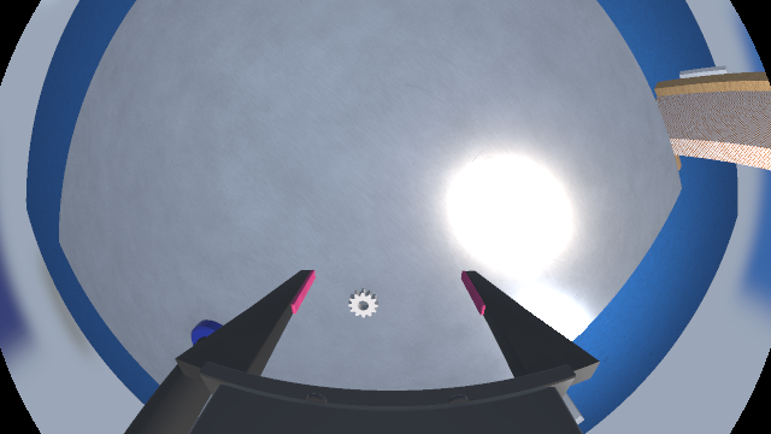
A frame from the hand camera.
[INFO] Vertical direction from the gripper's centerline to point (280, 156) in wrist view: Up
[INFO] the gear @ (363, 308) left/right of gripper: Left
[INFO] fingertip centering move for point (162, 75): Left: 29.2 cm and up: 19.3 cm
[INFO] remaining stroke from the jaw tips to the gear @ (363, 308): 10.5 cm
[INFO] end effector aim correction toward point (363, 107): Left: 2.4 cm and up: 10.9 cm
